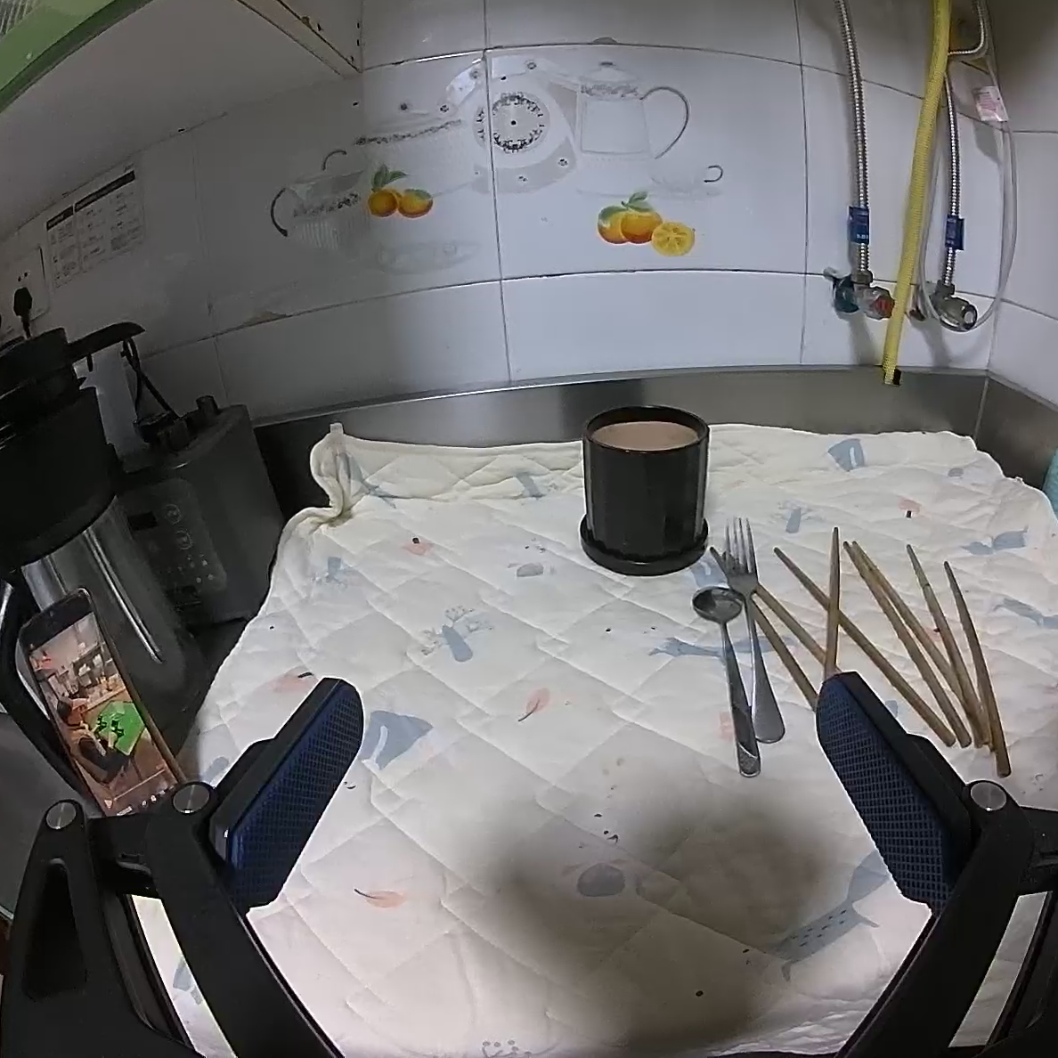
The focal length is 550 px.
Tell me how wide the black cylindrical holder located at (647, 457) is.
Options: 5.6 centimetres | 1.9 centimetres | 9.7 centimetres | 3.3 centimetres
9.7 centimetres
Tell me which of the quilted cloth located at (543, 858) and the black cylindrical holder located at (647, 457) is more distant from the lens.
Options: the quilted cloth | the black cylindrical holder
the black cylindrical holder
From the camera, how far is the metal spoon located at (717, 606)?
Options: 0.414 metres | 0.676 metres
0.414 metres
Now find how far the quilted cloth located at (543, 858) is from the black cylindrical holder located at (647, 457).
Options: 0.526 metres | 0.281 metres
0.281 metres
